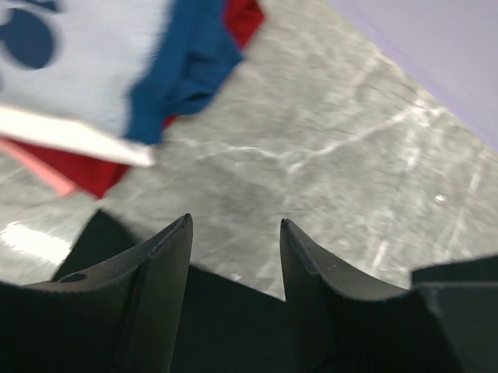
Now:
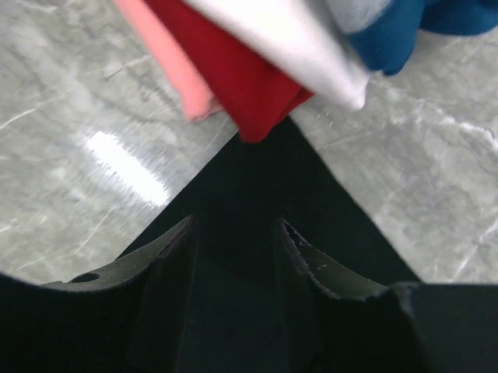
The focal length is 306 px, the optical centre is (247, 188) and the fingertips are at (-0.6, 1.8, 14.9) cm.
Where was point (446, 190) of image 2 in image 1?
[248, 188]
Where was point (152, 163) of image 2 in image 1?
[48, 232]
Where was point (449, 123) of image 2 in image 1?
[232, 149]
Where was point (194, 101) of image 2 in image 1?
[61, 186]
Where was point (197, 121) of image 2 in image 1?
[68, 197]
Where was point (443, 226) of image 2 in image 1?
[256, 210]
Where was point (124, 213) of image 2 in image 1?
[37, 272]
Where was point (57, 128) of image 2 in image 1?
out of view
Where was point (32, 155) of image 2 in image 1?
out of view
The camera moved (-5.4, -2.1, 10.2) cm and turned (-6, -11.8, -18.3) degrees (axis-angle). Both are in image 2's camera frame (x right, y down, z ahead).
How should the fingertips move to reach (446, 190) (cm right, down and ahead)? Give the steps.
Match in image 1: (248, 188)
Lens distortion: small
Without the rotation = (248, 188) rotated by (6, 11.8, 18.3) degrees = (316, 166)
Disparity in x = 316 - 446 = -130 px
Pixels from centre = 316 - 247 = 69 px
Depth = (focal length * move right - pixels from centre * move ahead) / disparity = (306 * (-5.4) - 69 * 10.2) / (-130) = (-1652.4 - 703.8) / (-130) = -2356.2 / (-130) = 18.1 cm
Right of the camera = (x - centre x) * depth / focal length = (446 - 247) * 18.1 / 306 = 11.8 cm
Down from the camera = (y - centre y) * depth / focal length = (190 - 188) * 18.1 / 306 = 0.1 cm
From the fingertips = (right, down, depth) - fingertips = (11.8, 0.1, 18.1) - (-0.6, 1.8, 14.9) = (12.4, -1.7, 3.2) cm
Between the fingers? no
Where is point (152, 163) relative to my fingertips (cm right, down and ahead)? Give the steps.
Match in image 1: (48, 232)
Lens distortion: small, but the parallax is too slight for a reliable depth
Depth ≈ 16.6 cm
Right of the camera = (x - centre x) * depth / focal length = (152 - 247) * 16.6 / 306 = -5.2 cm
Down from the camera = (y - centre y) * depth / focal length = (163 - 188) * 16.6 / 306 = -1.4 cm
From the fingertips = (right, down, depth) - fingertips = (-5.2, -1.4, 16.6) - (-0.6, 1.8, 14.9) = (-4.6, -3.2, 1.7) cm
Between the fingers? no
